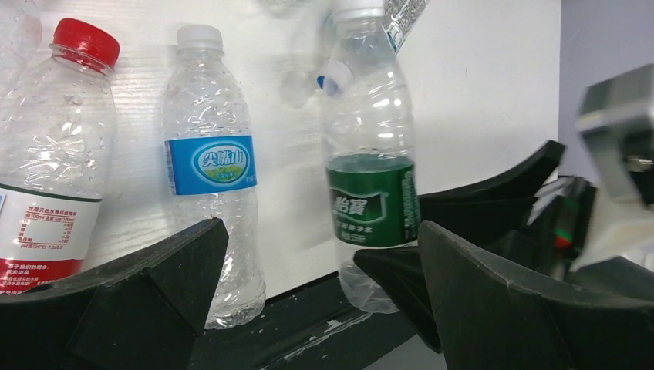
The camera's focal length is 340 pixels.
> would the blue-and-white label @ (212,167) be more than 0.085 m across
No
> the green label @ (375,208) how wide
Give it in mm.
62 mm, roughly.
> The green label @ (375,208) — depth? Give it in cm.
22.4 cm or so.
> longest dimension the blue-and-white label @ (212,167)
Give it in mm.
I'd guess 59 mm.
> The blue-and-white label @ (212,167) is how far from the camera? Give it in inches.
9.1 in, roughly.
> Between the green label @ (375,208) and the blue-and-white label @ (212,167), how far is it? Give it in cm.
Roughly 11.5 cm.
